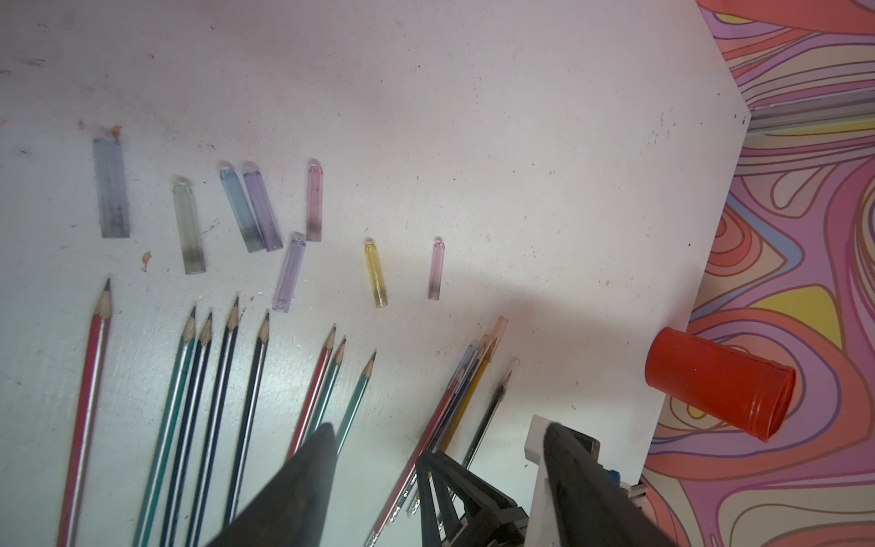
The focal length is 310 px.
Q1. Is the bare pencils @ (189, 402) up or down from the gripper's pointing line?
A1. down

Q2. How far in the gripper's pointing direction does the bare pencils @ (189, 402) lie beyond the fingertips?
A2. around 0.073 m

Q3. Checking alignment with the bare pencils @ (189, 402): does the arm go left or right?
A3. left

